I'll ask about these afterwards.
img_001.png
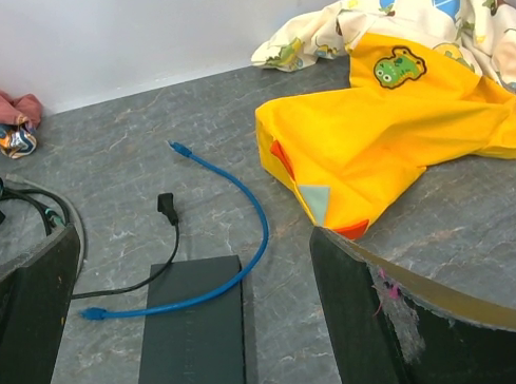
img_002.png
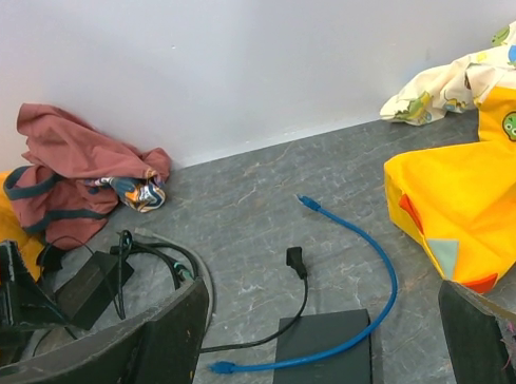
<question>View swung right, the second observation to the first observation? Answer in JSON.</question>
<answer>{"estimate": "yes"}</answer>
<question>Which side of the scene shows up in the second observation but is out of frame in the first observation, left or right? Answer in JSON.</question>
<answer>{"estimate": "left"}</answer>
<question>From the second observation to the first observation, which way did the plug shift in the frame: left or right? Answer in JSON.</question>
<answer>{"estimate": "left"}</answer>
